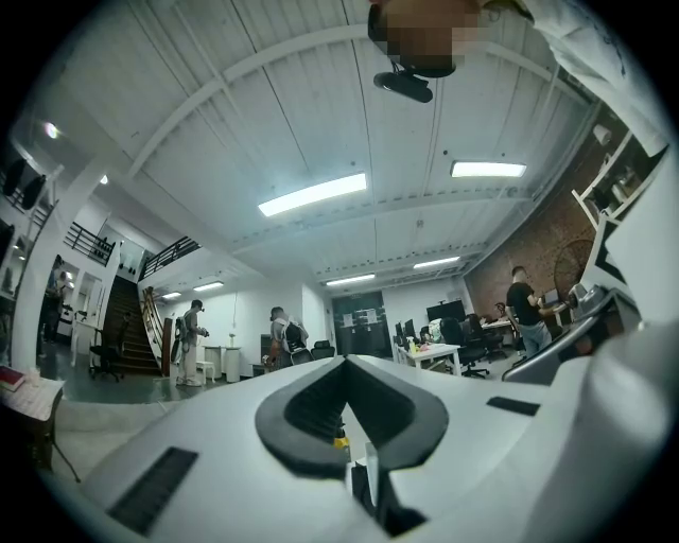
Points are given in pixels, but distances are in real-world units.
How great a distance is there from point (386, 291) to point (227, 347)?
14.652ft

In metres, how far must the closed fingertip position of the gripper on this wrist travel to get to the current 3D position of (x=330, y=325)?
4.787

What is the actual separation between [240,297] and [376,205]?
11.861 feet

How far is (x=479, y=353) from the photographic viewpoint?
2031 millimetres

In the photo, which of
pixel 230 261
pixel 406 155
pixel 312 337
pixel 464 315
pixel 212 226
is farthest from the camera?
pixel 464 315

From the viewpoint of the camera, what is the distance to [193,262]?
290.8 centimetres

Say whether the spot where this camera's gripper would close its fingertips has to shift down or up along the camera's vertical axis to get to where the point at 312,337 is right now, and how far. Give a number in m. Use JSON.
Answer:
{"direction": "down", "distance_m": 1.334}

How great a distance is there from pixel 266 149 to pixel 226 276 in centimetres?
349.4

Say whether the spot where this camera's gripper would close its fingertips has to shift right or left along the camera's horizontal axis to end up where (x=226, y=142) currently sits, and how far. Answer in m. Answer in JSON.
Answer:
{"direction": "left", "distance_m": 1.168}

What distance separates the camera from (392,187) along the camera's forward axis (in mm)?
1965

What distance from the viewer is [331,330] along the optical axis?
4.628 meters

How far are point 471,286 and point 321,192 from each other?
17.811 feet

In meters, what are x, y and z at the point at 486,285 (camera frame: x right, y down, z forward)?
(4.217, 0.328, 3.717)

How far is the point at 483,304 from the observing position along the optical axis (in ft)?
12.549

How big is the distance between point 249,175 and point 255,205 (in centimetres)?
47.6

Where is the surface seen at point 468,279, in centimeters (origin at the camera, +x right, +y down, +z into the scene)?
(423.6, 16.4, 453.1)

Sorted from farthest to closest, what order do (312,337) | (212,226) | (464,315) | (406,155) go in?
1. (464,315)
2. (312,337)
3. (212,226)
4. (406,155)

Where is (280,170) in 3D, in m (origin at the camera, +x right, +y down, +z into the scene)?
(-0.694, -1.193, 1.571)

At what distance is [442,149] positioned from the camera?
142.6 centimetres

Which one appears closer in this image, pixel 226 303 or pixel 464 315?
pixel 226 303

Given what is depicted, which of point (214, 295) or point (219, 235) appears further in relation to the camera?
point (214, 295)

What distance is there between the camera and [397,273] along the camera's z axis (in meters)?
4.399

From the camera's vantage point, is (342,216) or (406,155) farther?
(342,216)

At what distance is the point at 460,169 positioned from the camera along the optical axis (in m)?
1.367

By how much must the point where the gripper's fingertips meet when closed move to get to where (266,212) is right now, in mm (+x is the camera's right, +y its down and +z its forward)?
(-848, -751, 1528)

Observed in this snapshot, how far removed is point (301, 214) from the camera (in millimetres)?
2282

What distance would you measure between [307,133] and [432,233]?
114.44 inches
